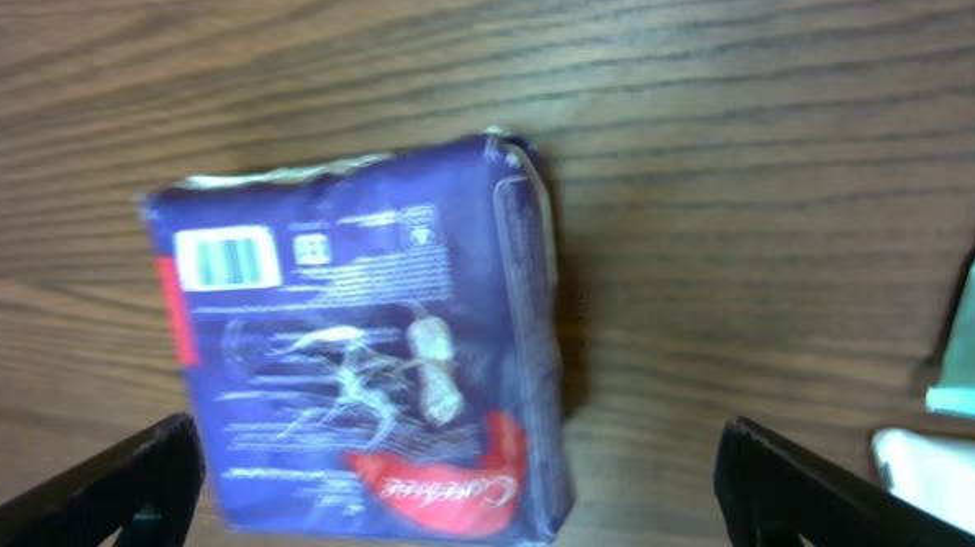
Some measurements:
Would the white barcode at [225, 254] have to move rightward in the picture to reach its centre?
yes
If someone said the white barcode is to the right of the pale green packet at [957, 392] in this photo, would they be wrong?
yes
A curtain drawn sideways across the camera's view hides the pale green packet at [957, 392] sooner than the purple pack. Was it drawn from the right or left?
right
Suppose the image is rotated 180 degrees. Which of the white barcode or the pale green packet at [957, 392] would end up nearer the top edge?
the pale green packet
When a scanner sweeps this picture from top to bottom, does it reach the pale green packet at [957, 392] later than the purple pack?
yes
